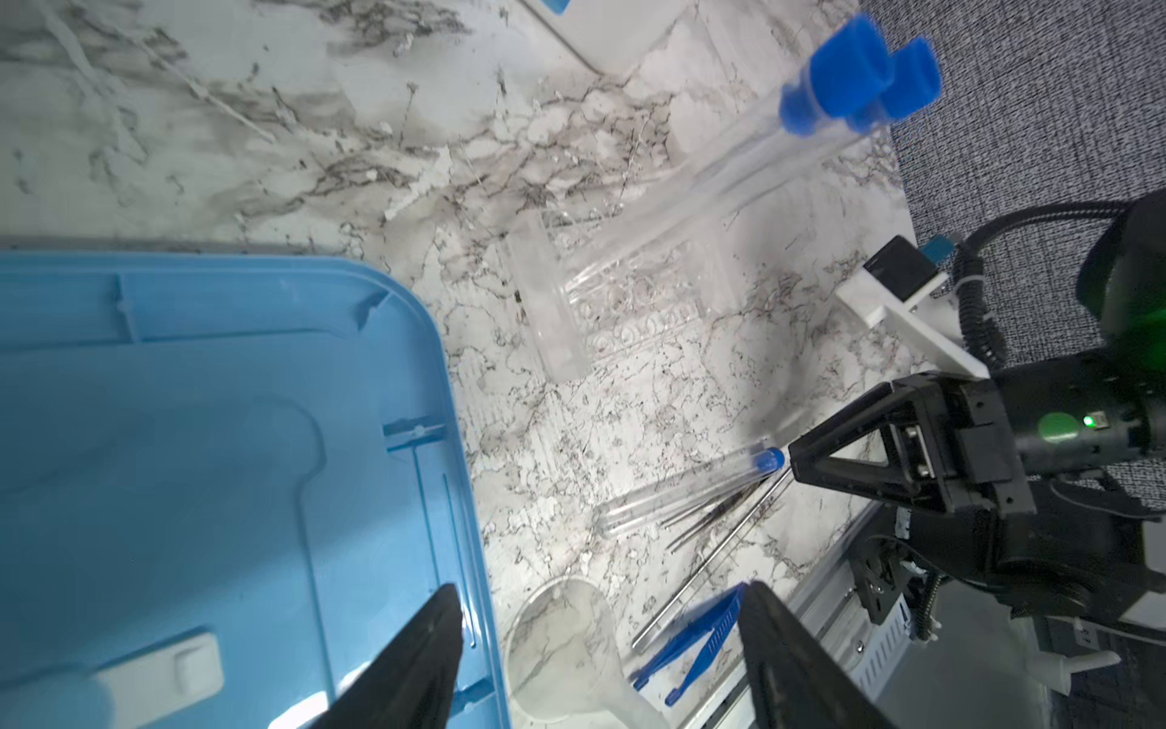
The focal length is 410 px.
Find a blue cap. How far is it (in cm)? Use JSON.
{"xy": [848, 74], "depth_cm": 8.6}
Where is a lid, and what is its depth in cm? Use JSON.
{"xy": [237, 499], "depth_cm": 14.0}
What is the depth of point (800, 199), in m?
0.382
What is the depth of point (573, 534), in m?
0.215
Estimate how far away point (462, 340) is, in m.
0.195
